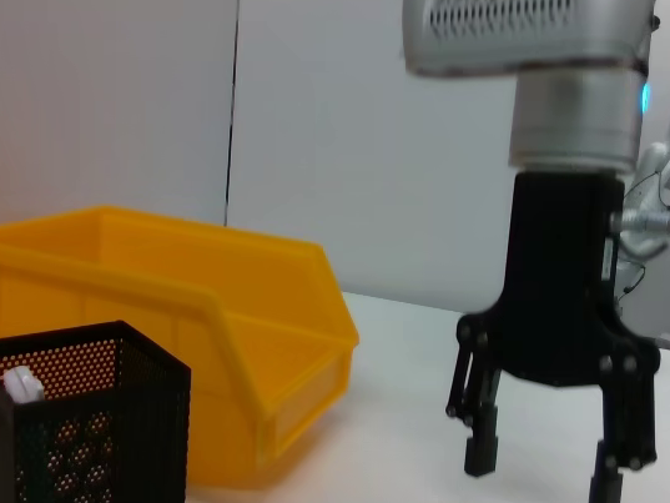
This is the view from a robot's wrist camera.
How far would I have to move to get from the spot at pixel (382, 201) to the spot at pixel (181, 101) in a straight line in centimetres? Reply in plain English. The direct distance between the spot at pixel (382, 201) and the spot at pixel (181, 101) works out to 23.2 centimetres.
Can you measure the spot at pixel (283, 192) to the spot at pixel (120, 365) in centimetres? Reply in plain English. The actual distance between the spot at pixel (283, 192) and the spot at pixel (120, 365) is close to 48.5 centimetres.
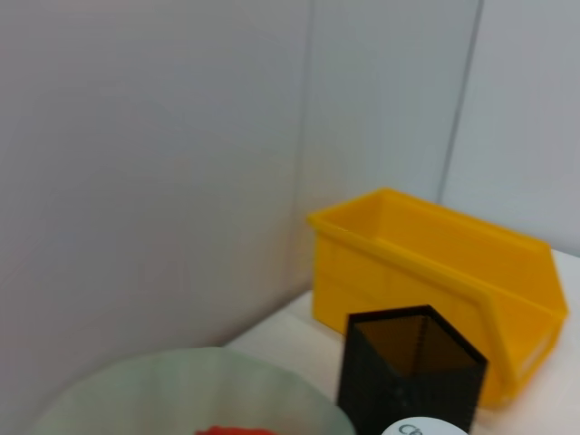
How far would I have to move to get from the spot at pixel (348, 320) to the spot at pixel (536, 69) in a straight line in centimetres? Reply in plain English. The direct distance between the spot at pixel (348, 320) and the spot at pixel (536, 69) works out to 54.7 centimetres.
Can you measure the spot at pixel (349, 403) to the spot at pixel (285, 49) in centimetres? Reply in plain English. The actual distance between the spot at pixel (349, 403) and the spot at pixel (285, 49) is close to 29.2 centimetres.
